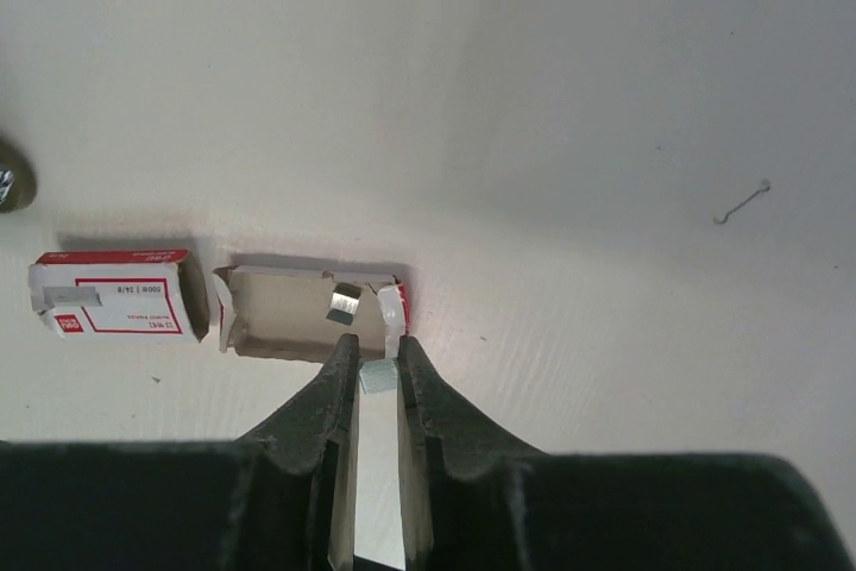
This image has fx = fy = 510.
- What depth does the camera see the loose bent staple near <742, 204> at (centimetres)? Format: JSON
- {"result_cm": 17.9}
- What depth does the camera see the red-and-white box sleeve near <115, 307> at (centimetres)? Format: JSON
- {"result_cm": 21.0}
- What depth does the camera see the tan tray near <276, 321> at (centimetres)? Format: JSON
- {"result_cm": 21.8}
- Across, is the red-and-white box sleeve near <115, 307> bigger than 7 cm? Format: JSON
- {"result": false}
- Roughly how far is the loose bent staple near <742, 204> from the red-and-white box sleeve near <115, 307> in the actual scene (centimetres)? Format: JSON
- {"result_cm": 24.2}
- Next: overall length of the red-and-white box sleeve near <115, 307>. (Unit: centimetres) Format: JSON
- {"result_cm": 7.1}
